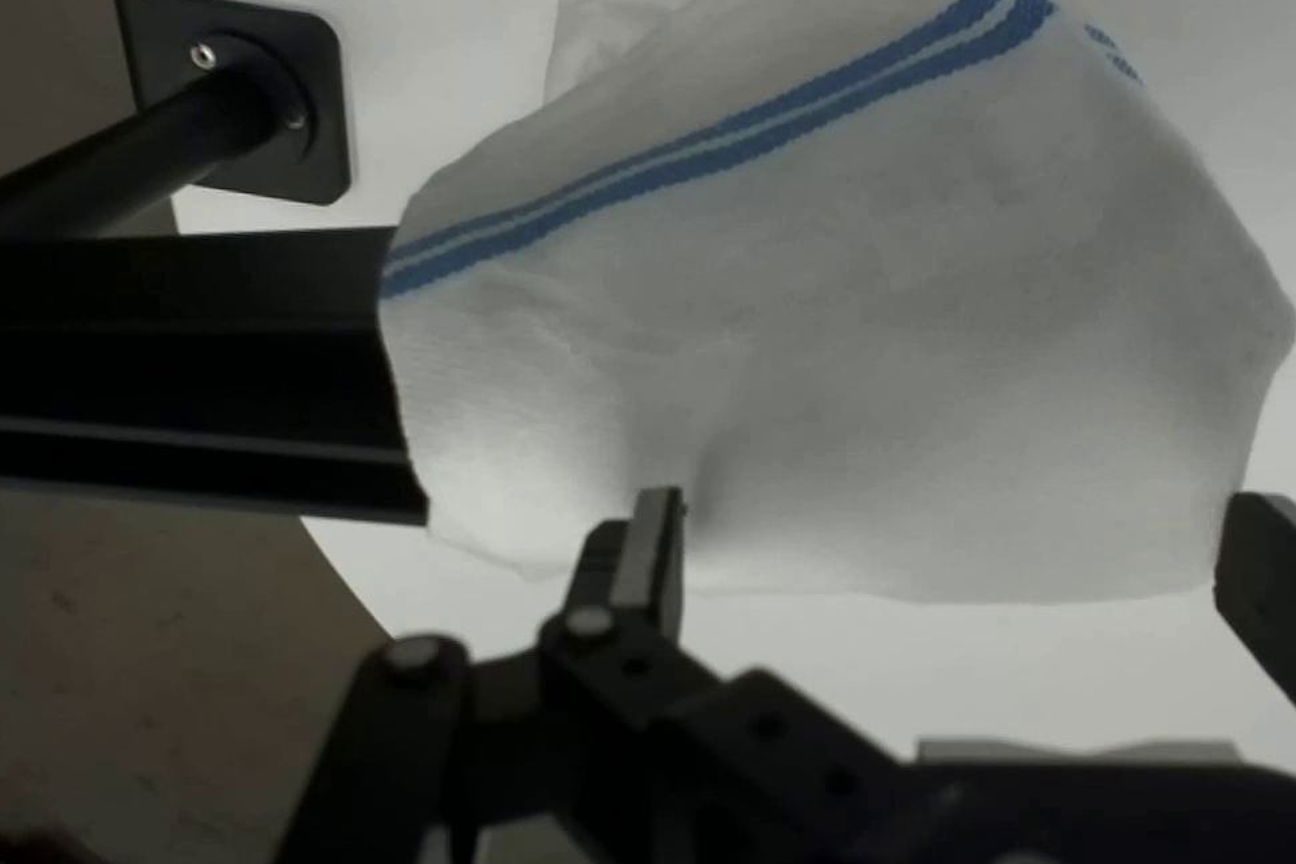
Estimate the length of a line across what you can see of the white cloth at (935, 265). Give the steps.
True span: about 15.8 cm
Edge pixels: (387, 265), (1265, 265)
Span in the image = 1265 - 387 = 878 px
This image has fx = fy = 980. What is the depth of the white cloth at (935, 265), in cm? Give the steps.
Distance = focal length * true span / span in the image = 980 * 15.8 / 878 = 17.6 cm
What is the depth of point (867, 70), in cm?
19.0
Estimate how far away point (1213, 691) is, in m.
0.528
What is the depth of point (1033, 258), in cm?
16.1
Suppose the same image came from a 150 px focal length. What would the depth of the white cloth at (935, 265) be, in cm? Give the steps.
Distance = focal length * true span / span in the image = 150 * 15.8 / 878 = 2.7 cm
